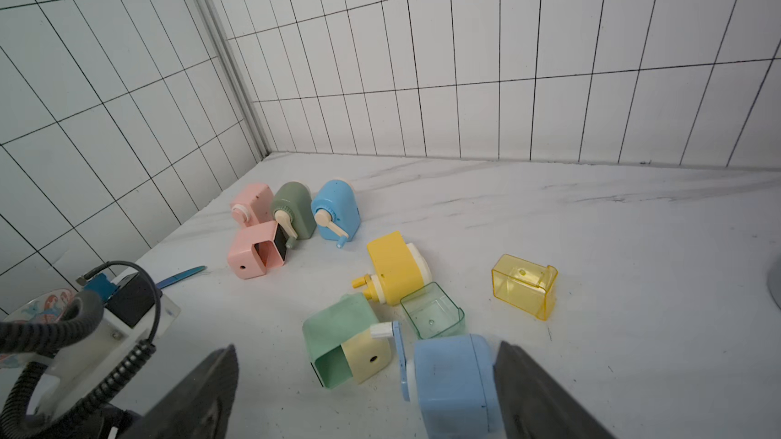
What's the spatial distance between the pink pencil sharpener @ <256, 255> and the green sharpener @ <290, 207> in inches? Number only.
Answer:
3.4
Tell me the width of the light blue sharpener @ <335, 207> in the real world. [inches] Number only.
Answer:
2.8
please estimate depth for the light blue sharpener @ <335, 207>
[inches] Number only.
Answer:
18.7
